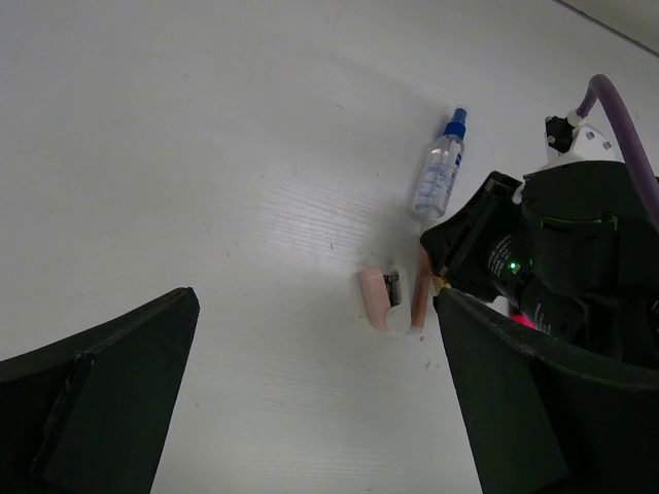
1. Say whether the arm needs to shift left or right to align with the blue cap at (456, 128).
right
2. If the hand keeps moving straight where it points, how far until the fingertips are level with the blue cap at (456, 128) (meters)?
0.295
